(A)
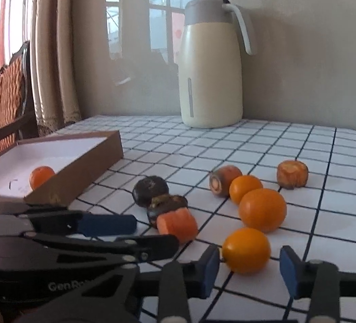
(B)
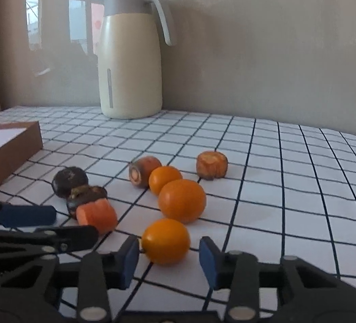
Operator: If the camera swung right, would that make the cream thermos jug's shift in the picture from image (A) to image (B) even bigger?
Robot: yes
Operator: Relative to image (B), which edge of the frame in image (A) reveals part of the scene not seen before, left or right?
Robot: left
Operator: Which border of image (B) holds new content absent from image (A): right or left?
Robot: right
